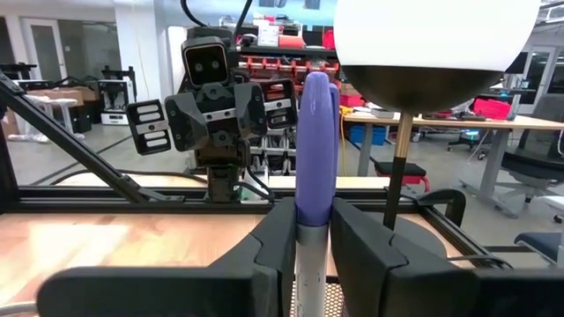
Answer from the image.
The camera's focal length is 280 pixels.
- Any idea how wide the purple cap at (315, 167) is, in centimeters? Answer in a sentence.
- The true width of the purple cap at (315, 167) is 1.3cm.
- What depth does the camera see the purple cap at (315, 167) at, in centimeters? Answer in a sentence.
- The distance from the camera to the purple cap at (315, 167) is 9.5cm.
